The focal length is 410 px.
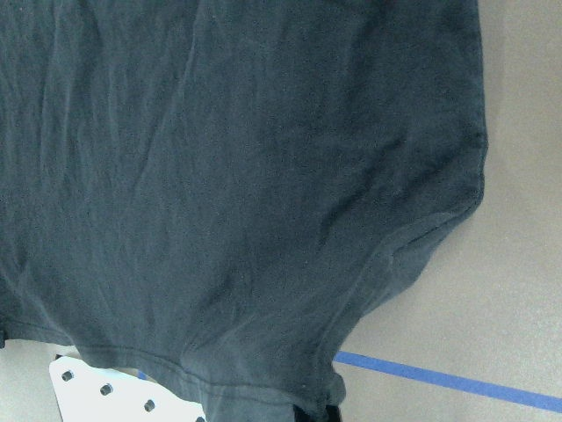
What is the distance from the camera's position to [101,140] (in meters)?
0.34

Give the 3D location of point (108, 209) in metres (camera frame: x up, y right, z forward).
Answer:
(0.000, -0.153, 0.357)

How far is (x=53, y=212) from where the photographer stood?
392 mm

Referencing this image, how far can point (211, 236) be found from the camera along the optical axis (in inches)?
12.35

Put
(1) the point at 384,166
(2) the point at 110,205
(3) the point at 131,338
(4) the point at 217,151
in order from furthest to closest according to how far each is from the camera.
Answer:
(3) the point at 131,338, (2) the point at 110,205, (4) the point at 217,151, (1) the point at 384,166

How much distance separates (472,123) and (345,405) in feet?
0.72

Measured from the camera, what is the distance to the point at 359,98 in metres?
0.24

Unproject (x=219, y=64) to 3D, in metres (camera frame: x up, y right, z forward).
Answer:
(0.097, -0.042, 0.272)

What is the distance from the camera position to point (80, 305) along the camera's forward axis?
0.41m

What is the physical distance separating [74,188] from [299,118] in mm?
233

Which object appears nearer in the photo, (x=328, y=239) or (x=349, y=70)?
(x=349, y=70)

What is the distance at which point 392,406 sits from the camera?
287 mm

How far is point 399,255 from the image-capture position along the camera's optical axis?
24.1cm

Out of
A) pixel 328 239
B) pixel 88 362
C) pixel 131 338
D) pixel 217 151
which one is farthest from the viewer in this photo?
pixel 88 362

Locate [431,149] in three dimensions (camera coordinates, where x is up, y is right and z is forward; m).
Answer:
(0.034, 0.083, 0.227)

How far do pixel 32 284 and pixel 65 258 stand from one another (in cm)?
7.0

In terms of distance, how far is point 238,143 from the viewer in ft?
0.92

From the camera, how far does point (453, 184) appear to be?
0.748 feet

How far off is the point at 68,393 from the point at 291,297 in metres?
0.32

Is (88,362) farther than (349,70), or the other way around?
(88,362)

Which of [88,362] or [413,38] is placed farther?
[88,362]

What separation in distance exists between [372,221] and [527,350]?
0.12m

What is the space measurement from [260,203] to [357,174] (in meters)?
0.07
